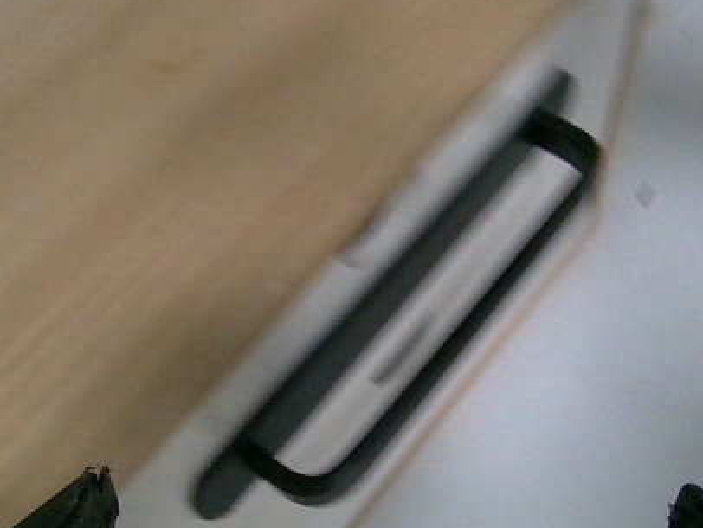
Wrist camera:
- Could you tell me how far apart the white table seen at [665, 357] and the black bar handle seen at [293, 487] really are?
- ~25.5 cm
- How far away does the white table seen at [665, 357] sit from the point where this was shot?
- ~37.1 cm
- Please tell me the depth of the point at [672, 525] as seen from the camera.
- ~10.0 cm
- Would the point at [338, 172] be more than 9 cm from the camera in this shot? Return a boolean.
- true
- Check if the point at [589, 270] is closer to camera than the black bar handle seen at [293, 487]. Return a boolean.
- false
